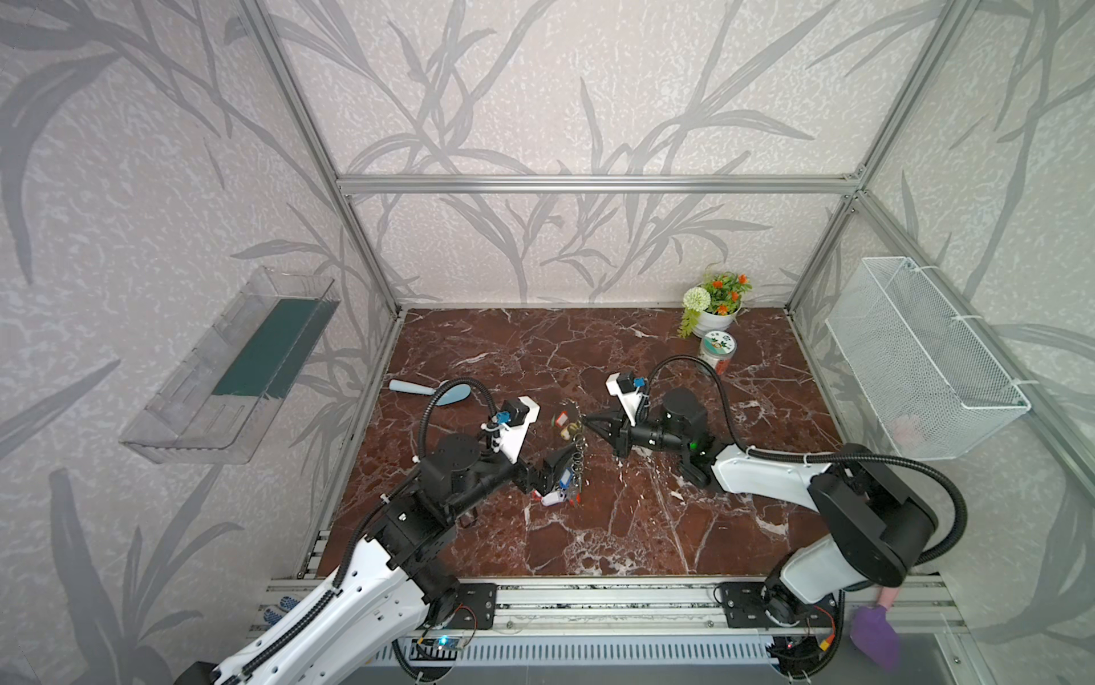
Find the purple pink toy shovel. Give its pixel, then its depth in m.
(871, 632), 0.718 m
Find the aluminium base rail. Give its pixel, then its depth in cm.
(554, 621), 74.1 cm
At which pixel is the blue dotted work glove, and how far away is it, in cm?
(287, 604), 75.4 cm
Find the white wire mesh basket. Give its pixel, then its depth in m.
(927, 399), 0.789 m
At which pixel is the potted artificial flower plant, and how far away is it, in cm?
(713, 304), 106.6 cm
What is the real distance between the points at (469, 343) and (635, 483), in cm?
57.6
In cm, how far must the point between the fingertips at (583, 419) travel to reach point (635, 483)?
21.8
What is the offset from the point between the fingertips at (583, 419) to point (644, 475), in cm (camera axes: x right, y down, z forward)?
13.5, 14.2, 11.0
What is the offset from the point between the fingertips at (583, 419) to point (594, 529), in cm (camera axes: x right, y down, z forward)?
2.3, 22.6, 3.4
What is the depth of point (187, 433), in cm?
61.4
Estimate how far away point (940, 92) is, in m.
0.785
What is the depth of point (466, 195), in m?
1.013
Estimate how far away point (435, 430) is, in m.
0.987
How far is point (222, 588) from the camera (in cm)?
68.3
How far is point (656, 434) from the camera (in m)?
0.738
